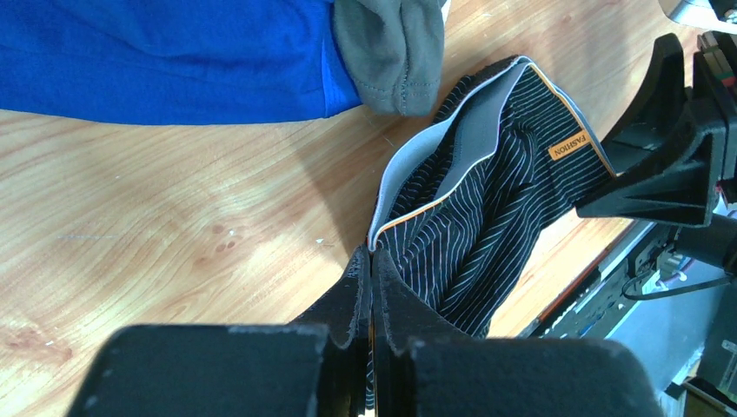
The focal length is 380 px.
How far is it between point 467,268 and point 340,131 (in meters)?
0.131

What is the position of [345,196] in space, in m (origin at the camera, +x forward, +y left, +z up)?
(0.225, 0.018, 0.009)

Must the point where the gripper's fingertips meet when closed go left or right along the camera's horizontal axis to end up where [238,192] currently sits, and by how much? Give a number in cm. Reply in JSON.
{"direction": "left", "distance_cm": 6.8}

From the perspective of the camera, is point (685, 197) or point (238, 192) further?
point (685, 197)

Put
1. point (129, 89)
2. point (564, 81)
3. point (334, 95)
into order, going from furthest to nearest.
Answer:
point (564, 81), point (334, 95), point (129, 89)

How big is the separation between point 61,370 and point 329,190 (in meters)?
0.157

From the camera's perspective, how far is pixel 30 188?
0.488 ft

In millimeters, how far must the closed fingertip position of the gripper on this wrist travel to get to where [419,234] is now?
93

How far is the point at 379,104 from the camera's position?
7.21 inches

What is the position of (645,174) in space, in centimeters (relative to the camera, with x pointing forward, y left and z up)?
(23.7, -17.2, 2.4)

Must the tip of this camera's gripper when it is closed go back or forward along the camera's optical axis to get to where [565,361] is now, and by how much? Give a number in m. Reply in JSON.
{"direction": "back", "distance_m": 0.117}

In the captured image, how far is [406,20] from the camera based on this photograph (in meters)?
0.157

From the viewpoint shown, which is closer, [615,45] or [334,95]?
[334,95]

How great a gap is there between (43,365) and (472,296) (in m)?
0.245

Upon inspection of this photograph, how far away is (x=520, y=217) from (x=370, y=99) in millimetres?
151

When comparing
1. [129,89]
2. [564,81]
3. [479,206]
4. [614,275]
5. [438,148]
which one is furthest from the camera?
[614,275]

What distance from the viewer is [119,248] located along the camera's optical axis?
0.172 meters

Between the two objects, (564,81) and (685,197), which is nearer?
(685,197)

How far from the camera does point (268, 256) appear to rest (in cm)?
21.2

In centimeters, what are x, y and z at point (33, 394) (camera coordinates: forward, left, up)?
(17.4, 16.0, -8.5)

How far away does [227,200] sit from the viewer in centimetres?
19.0

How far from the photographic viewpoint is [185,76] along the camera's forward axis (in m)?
0.157

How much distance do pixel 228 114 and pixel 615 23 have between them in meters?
0.310

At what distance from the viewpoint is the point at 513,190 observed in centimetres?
26.8

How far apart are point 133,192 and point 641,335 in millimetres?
689

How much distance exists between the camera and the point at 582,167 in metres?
0.278

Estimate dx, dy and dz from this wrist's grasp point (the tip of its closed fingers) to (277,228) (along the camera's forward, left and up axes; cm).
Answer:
(6.0, 5.3, 0.9)
